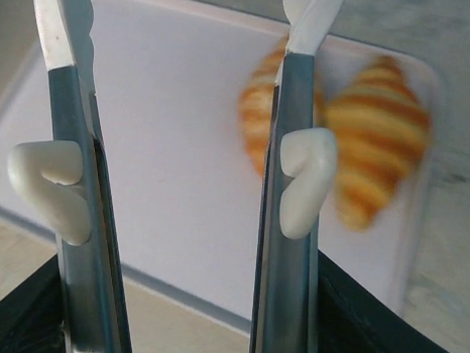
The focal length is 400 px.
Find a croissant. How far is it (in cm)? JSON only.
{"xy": [377, 120], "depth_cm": 29.3}
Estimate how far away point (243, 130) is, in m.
0.333
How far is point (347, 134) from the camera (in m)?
0.302
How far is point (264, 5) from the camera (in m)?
0.409
